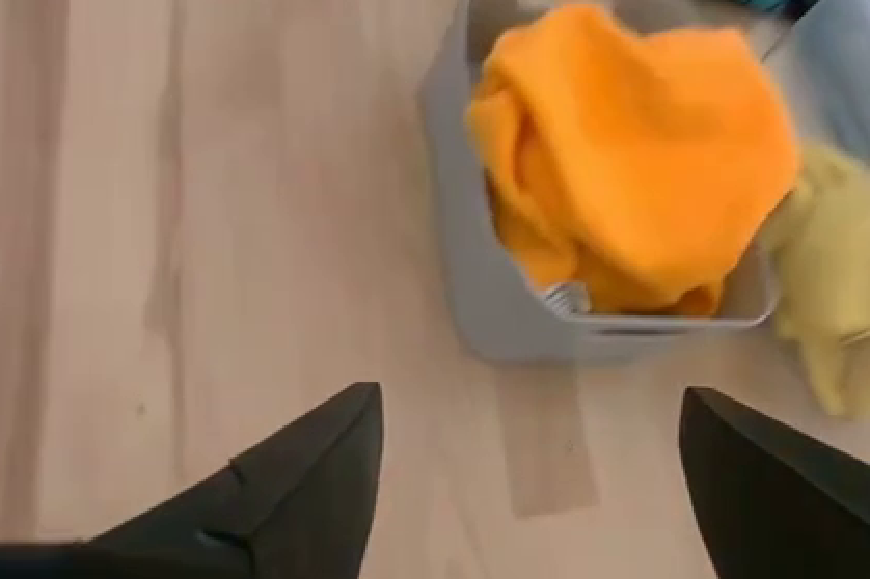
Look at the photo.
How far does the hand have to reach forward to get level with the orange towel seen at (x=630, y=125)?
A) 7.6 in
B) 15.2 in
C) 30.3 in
A)

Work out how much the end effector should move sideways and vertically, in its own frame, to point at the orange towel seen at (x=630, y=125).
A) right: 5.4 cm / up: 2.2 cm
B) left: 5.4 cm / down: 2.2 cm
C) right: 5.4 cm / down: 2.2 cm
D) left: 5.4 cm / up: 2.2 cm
A)

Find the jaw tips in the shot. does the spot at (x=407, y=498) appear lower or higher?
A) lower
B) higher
A)

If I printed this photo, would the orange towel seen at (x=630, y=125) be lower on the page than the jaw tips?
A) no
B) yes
A)

